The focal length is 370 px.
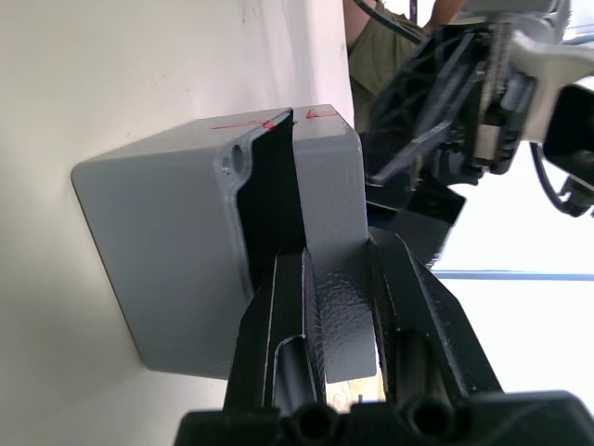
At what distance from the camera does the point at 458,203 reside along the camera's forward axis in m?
0.181

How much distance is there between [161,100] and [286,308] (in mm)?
99

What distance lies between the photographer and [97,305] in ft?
0.332

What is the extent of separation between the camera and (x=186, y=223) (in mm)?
86

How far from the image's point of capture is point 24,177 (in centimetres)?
8.0

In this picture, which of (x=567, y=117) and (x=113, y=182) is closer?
(x=113, y=182)

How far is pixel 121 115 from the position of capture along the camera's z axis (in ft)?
0.359

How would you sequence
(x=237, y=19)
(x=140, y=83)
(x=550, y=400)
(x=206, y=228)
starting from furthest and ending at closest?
(x=237, y=19)
(x=140, y=83)
(x=206, y=228)
(x=550, y=400)

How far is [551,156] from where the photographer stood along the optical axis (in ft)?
0.503

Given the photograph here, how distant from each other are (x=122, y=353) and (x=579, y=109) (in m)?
0.185

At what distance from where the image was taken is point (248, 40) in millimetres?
222

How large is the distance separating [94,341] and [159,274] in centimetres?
3.0

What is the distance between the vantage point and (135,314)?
103 mm

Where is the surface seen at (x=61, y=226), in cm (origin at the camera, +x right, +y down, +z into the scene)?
(-5.9, 0.1, 8.9)

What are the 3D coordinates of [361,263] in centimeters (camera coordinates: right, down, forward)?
(1.6, 1.1, 9.1)

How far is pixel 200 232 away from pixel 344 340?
0.048 meters

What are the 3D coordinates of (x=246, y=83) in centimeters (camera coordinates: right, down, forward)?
(-3.2, -8.5, 22.3)

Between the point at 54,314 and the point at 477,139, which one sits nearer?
the point at 54,314

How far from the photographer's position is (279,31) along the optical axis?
28.5cm

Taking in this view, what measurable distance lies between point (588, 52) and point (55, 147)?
18.6 centimetres

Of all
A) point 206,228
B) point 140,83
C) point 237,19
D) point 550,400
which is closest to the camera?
point 550,400

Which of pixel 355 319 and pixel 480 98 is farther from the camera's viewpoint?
pixel 480 98

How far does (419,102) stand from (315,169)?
0.239 feet
